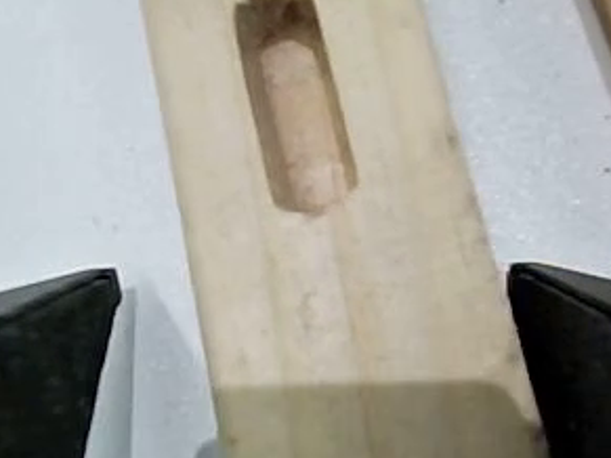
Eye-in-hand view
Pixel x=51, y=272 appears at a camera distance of 4 inches.
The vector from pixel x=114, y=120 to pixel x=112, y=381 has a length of 2 inches.
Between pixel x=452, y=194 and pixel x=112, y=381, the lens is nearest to pixel x=452, y=194.
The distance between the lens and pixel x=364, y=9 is 4 inches.
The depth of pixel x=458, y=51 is 5 inches.
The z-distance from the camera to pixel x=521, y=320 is 3 inches.
